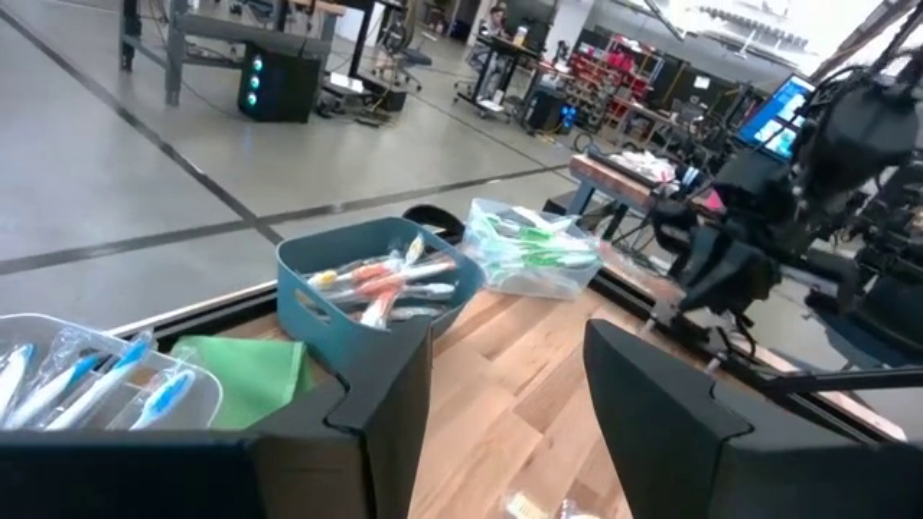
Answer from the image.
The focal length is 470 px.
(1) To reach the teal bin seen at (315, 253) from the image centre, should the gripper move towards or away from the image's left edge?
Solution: towards
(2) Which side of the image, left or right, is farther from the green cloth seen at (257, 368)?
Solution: right
